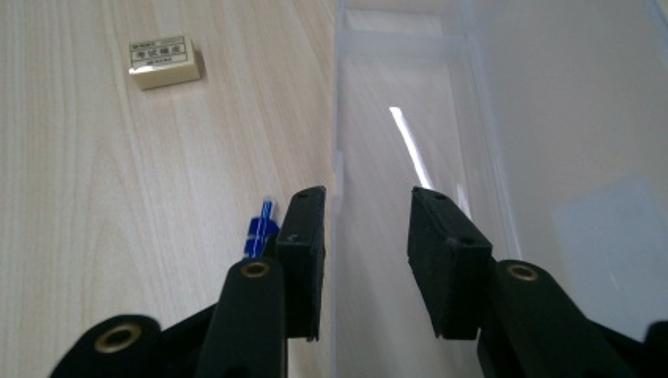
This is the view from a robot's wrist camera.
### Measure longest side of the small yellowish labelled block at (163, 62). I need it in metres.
Approx. 0.032 m

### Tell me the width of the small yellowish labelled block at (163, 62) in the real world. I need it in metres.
Approx. 0.023 m

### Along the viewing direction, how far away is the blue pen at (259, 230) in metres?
Approx. 0.145 m

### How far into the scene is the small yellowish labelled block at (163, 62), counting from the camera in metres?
Approx. 0.172 m

